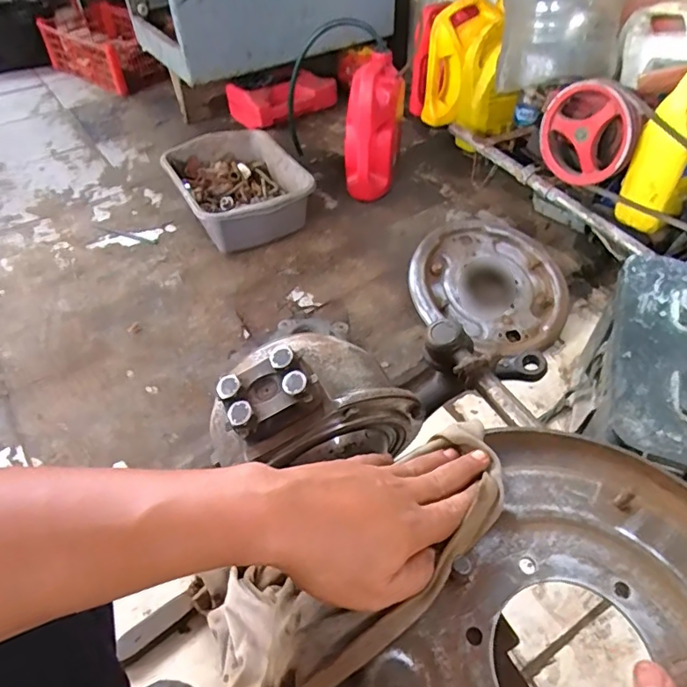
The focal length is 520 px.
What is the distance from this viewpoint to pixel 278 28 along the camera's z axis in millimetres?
1178

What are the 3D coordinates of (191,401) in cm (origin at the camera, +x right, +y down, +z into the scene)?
(-24.7, 9.5, 84.8)

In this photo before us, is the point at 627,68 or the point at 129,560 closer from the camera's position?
the point at 129,560

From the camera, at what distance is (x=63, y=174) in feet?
4.14

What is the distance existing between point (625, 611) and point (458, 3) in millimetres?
1233

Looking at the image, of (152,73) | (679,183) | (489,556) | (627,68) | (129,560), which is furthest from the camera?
(152,73)

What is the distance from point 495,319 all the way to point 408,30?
858mm

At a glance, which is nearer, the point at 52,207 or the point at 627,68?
the point at 627,68

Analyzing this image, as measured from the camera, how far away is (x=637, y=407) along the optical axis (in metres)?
0.60

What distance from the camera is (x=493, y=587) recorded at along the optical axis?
0.33m

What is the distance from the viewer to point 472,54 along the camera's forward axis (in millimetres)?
1155

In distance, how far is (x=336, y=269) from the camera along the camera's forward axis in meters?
1.07

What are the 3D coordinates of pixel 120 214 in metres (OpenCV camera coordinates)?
(-0.498, -0.288, 1.171)

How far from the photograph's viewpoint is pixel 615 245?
0.97m

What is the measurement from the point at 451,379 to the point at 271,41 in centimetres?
103.0

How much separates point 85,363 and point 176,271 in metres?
0.27

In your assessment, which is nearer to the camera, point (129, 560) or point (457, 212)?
point (129, 560)

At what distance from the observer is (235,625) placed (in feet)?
1.79

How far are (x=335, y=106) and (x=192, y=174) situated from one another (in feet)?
1.59

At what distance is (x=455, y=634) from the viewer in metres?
0.31

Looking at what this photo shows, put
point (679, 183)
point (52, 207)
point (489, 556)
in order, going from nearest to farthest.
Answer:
point (489, 556) → point (679, 183) → point (52, 207)

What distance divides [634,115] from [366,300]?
1.783 ft

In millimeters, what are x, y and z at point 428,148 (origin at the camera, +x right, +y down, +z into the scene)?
(219, -502, 1351)
